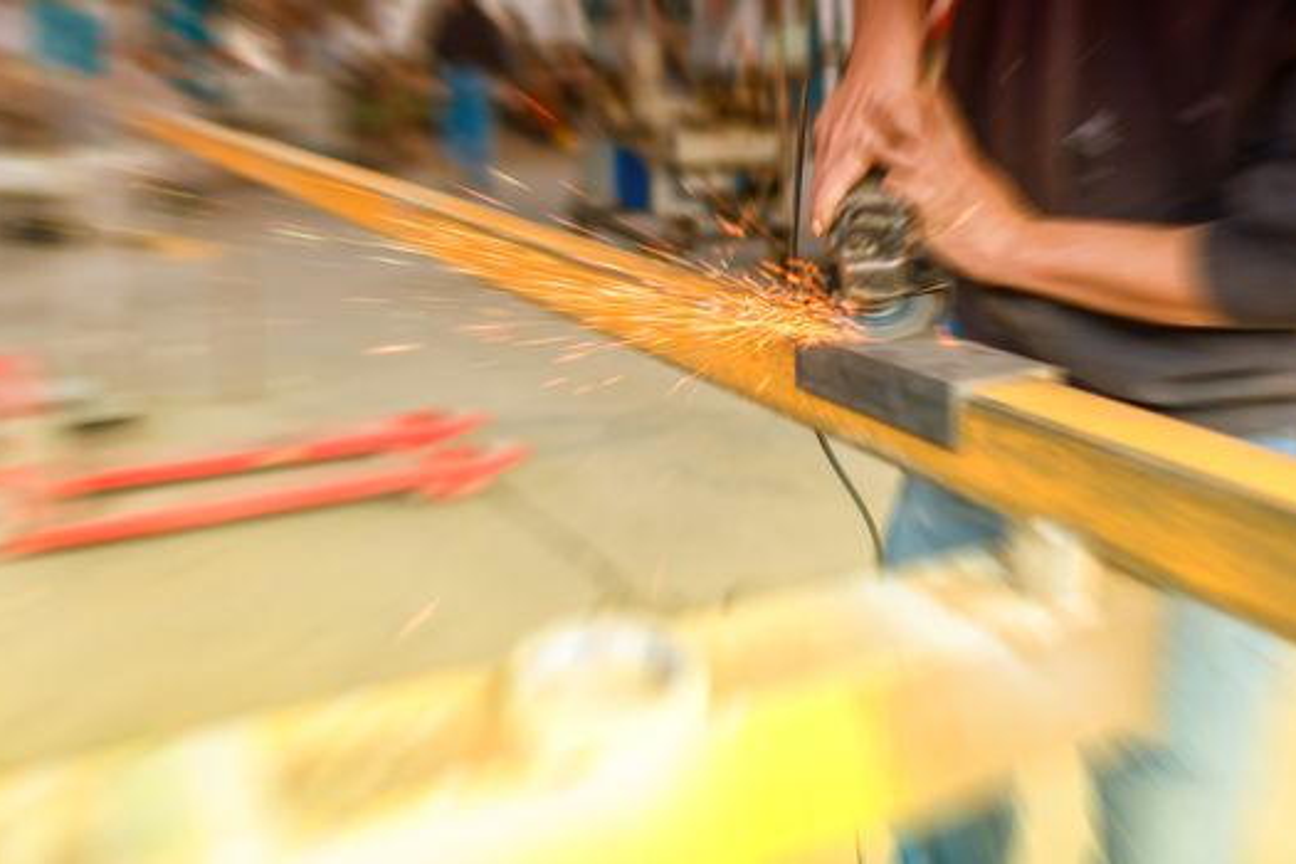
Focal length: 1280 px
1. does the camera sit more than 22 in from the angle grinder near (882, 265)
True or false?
true
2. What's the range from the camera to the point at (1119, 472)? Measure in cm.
approx. 90.7 cm
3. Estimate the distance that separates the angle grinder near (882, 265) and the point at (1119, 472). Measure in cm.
approx. 44.2 cm
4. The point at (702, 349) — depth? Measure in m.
approx. 1.327 m
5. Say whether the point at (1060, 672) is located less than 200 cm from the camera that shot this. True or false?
true
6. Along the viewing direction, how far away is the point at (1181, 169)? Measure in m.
approx. 1.227 m
